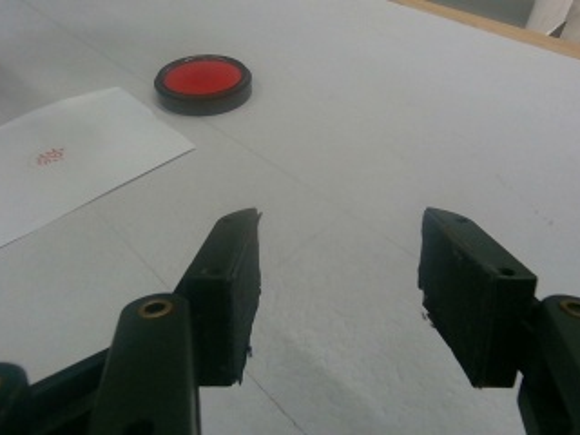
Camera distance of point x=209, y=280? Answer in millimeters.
Along the camera's viewing axis, point x=209, y=280 is 72 millimeters out.
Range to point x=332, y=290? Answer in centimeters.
The estimated depth of point x=332, y=290 from the camera is 17.2 centimeters.
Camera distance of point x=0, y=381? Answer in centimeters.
From where the picture was taken, point x=0, y=381 is about 5.5 centimeters away.
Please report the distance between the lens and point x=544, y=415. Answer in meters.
The range from the camera to point x=544, y=415 is 0.062 meters.
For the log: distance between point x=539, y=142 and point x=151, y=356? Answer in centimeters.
The distance separating point x=539, y=142 and point x=151, y=356 is roughly 27.3 centimeters.
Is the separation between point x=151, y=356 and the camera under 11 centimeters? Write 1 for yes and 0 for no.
1
